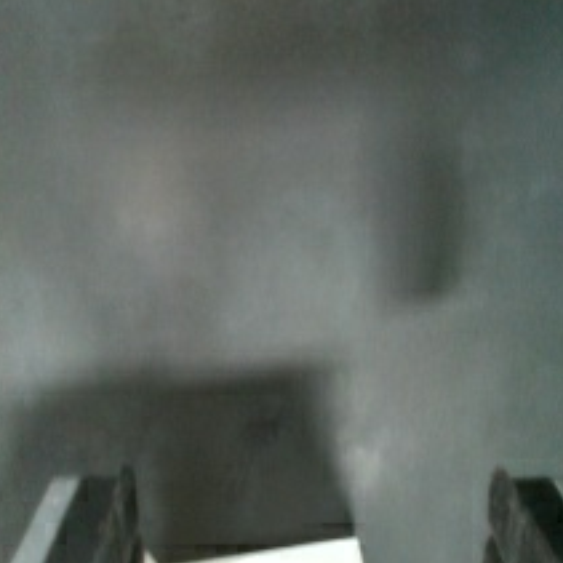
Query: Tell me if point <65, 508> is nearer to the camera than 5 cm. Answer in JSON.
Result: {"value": false}
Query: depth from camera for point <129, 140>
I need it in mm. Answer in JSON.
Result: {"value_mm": 88}
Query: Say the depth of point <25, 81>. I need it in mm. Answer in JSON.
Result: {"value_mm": 83}
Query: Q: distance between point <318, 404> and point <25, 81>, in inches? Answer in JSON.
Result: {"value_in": 3.0}
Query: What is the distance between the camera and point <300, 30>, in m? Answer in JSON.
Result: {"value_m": 0.085}
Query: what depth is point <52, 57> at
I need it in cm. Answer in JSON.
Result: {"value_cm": 8.3}
